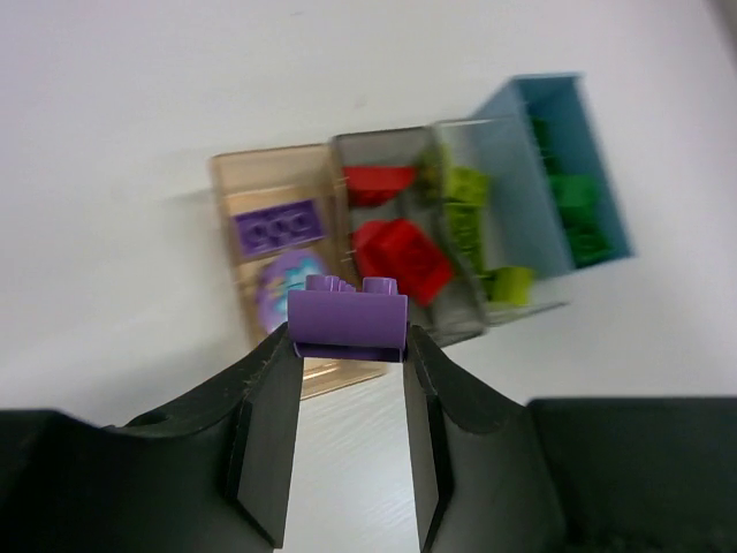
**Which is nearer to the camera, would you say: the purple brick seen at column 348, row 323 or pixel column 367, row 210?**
purple brick seen at column 348, row 323

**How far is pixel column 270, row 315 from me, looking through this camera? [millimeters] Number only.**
304

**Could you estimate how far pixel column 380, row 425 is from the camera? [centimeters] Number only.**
35.1

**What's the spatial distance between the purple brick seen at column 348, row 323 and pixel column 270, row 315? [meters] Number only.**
0.192

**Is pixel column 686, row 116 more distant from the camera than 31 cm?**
yep

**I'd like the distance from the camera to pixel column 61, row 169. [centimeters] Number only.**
30.7

